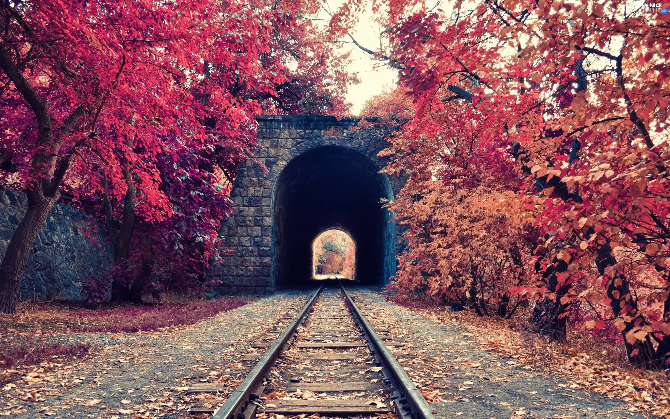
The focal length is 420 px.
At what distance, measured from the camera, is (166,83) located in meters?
8.94

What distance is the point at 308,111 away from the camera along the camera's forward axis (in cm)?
2159

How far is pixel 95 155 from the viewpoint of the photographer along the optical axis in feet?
29.5

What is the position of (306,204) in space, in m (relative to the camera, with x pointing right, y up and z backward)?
(-1.82, 0.32, -26.88)

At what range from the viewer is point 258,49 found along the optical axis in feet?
32.3

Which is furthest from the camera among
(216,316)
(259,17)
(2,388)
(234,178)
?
(234,178)

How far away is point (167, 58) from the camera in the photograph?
8.84 m

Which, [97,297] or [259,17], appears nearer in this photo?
[259,17]

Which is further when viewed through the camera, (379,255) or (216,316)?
(379,255)

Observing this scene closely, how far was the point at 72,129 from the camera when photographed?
9070 mm

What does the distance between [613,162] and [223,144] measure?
12.4 metres

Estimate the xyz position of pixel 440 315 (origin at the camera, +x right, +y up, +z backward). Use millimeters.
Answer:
(2474, -2483, -9898)

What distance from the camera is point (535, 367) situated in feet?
16.8

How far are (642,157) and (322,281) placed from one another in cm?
3119

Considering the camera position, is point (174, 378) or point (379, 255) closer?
point (174, 378)

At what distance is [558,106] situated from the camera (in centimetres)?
693

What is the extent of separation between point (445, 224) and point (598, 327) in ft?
21.4

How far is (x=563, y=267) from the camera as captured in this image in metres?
6.34

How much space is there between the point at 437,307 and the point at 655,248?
8.81 metres

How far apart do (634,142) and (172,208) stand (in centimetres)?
1036

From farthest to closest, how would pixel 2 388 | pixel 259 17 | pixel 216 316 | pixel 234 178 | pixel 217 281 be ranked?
pixel 234 178, pixel 217 281, pixel 216 316, pixel 259 17, pixel 2 388

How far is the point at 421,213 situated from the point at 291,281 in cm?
1649

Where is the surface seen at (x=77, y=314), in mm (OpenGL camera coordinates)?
(-5432, -2213, -8883)
